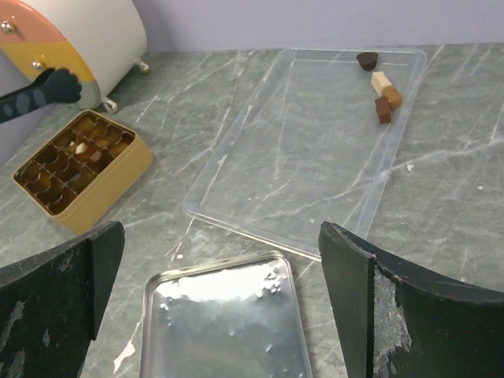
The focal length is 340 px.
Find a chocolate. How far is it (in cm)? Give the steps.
Location: (383, 112)
Edges: (380, 97), (386, 123)
Apparent size = sqrt((386 - 380)^2 + (123 - 97)^2) = 27 px
Real size: about 3.9 cm
Distance from the camera = focal length * real size / apparent size = 340 * 3.9 / 27 = 49.1 cm
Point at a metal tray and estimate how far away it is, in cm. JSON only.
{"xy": [224, 331], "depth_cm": 37.8}
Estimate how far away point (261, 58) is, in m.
0.662
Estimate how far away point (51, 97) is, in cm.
41.6
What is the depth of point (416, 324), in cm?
7.0
